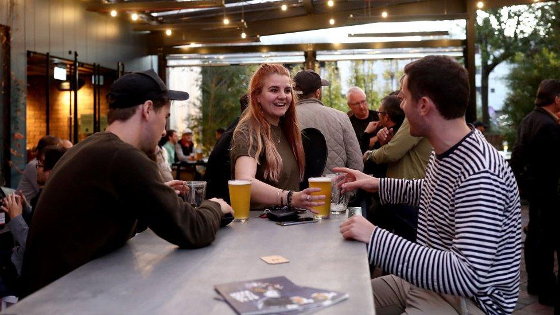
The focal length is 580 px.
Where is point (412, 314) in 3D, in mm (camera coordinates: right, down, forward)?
(434, 512, 1880)

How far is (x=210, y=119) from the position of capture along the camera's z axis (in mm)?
12828

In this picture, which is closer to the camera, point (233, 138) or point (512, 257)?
point (512, 257)

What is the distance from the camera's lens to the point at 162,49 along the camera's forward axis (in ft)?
42.8

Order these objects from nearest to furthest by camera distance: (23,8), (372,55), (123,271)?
(123,271), (23,8), (372,55)

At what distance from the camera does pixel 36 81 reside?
1188 cm

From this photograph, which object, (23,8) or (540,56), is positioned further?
(540,56)

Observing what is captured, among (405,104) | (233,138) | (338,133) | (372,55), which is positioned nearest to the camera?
(405,104)

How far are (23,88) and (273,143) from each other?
6.71 m

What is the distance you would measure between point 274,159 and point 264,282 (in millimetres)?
1367

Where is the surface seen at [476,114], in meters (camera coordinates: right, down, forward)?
(3.87, -0.85, 11.33)

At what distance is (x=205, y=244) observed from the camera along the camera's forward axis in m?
1.85

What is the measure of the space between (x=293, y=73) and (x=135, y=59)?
354 inches

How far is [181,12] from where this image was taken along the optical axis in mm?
12195

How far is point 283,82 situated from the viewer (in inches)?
115

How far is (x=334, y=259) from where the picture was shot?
1652 mm

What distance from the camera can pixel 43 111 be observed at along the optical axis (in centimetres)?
1172

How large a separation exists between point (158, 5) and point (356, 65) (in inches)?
191

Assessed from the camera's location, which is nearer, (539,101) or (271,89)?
(271,89)

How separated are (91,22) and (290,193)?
30.8 feet

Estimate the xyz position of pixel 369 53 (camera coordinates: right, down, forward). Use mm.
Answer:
(1861, -2164, 11922)

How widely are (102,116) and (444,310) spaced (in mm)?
10409

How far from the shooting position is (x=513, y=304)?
1.79m
